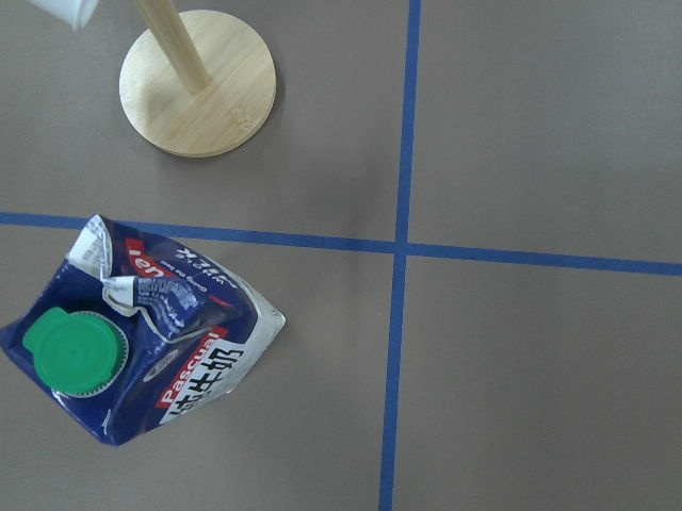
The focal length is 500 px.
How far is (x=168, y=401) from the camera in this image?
0.236 meters

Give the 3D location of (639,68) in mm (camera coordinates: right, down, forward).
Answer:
(255, -162, 421)

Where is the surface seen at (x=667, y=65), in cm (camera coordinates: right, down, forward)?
(27.9, -16.6, 42.2)

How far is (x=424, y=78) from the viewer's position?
1.375 feet

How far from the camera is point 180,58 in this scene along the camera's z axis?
1.167ft

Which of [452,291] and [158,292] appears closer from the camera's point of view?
[158,292]

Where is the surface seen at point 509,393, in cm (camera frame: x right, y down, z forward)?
(12.9, 10.4, 38.1)

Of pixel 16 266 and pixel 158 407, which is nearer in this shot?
pixel 158 407

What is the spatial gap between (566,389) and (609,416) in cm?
3.8

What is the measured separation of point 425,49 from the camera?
42.3 centimetres

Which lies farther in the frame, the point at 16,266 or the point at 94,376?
the point at 16,266

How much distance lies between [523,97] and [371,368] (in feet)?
0.849

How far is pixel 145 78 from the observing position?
40.6 centimetres

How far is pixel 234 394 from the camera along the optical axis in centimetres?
38.0

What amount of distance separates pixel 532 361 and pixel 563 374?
2.5 centimetres

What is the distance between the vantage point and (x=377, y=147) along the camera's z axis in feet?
1.344

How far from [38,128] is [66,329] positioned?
0.972 ft

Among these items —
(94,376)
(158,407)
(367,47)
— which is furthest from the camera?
(367,47)

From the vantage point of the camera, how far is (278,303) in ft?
1.281

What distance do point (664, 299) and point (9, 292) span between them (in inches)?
20.44

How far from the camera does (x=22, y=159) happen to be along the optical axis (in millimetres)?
407

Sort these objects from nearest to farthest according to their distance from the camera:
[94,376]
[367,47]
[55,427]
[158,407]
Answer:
1. [94,376]
2. [158,407]
3. [55,427]
4. [367,47]

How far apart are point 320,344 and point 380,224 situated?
10.7 centimetres
